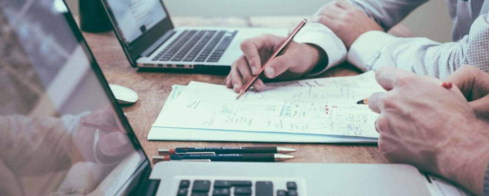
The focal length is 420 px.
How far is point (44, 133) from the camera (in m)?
0.329
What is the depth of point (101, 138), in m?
0.381
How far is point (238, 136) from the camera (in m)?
0.461
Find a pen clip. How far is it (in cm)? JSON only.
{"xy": [196, 153], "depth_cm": 43.3}
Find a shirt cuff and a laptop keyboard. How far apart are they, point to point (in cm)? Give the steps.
Shirt cuff: at (323, 43), depth ≈ 64.2 cm
Laptop keyboard: at (197, 46), depth ≈ 71.1 cm
Offset across the image ≈ 20.0 cm
Depth offset = 71.1 - 64.2 = 6.9 cm
Straight-line distance = sqrt(offset across the image^2 + depth offset^2) = sqrt(20.0^2 + 6.9^2) = 21.2 cm
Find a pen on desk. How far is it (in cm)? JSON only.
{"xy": [225, 157], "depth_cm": 41.9}
